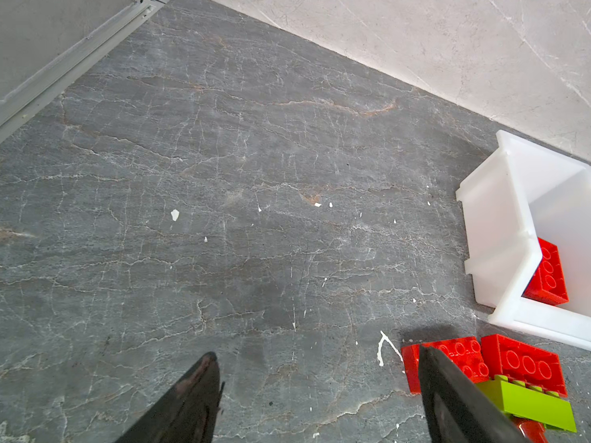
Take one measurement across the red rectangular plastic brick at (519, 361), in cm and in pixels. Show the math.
True span ≈ 7.0 cm
Edge pixels: (481, 350), (562, 374)
Apparent span = √((562 − 481)² + (374 − 350)²) = 84 px
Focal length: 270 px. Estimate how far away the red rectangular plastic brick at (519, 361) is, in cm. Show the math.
Distance = focal length × true span / apparent span = 270 × 7.0 / 84 = 22.5 cm
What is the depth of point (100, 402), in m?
0.17
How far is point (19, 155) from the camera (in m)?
0.22
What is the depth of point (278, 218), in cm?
25.7
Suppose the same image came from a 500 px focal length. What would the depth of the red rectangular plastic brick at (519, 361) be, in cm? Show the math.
Distance = focal length × true span / apparent span = 500 × 7.0 / 84 = 41.7 cm
